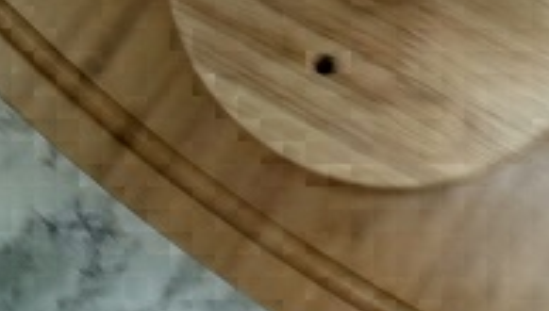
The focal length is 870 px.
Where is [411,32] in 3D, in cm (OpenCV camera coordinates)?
(4.2, -3.8, 26.4)

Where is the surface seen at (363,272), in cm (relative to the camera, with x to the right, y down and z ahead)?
(2.9, 3.8, 28.5)

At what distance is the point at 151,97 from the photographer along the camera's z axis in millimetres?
295

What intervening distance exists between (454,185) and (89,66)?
0.422 feet

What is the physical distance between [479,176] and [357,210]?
4.1cm

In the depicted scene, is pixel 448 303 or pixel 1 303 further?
pixel 1 303

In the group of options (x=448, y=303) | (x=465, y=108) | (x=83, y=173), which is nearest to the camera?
(x=465, y=108)

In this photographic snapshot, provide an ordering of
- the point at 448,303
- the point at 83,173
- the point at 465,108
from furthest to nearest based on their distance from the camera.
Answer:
the point at 83,173
the point at 448,303
the point at 465,108

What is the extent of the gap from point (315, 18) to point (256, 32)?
0.019m

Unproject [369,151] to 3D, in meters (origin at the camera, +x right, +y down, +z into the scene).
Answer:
(0.029, -0.001, 0.263)

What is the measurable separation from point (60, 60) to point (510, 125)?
0.151 m

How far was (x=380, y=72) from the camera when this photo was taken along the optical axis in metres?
0.264

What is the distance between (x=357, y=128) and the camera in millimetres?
264

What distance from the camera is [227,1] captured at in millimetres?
269

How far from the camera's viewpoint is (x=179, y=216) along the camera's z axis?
0.291 meters

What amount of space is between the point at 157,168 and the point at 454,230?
100mm

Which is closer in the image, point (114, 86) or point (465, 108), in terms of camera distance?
point (465, 108)

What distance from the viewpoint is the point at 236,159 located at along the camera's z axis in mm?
291

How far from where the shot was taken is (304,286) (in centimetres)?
28.7

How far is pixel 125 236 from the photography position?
31.1 cm

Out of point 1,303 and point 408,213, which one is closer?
point 408,213

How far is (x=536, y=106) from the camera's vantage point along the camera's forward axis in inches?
10.18

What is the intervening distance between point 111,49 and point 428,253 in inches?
4.95
